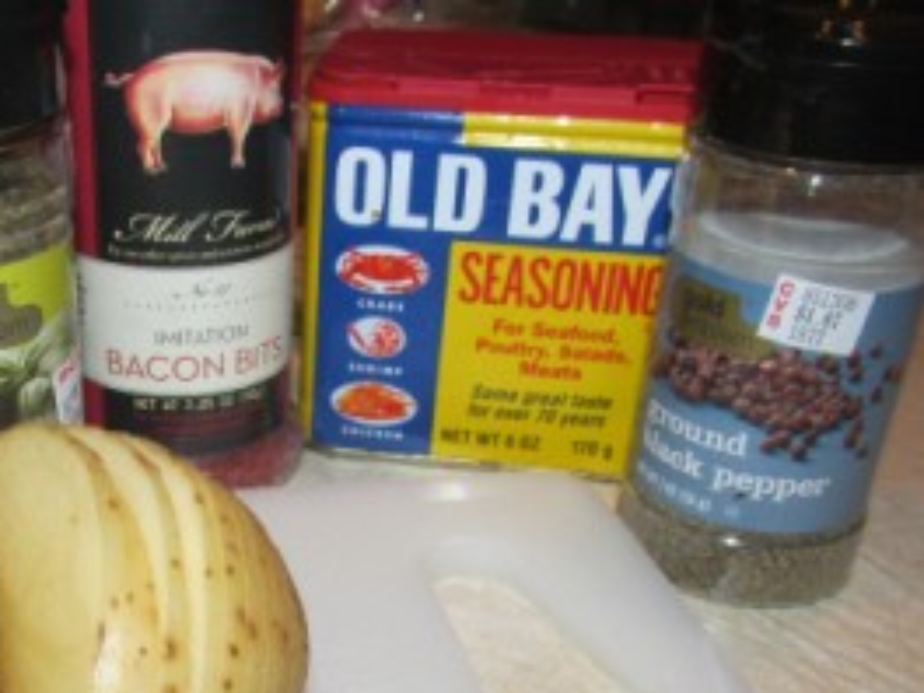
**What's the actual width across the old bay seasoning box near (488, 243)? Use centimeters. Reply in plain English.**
The true width of the old bay seasoning box near (488, 243) is 7.5 cm.

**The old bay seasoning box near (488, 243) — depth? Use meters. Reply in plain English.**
Measured from the camera, the old bay seasoning box near (488, 243) is 0.459 m away.

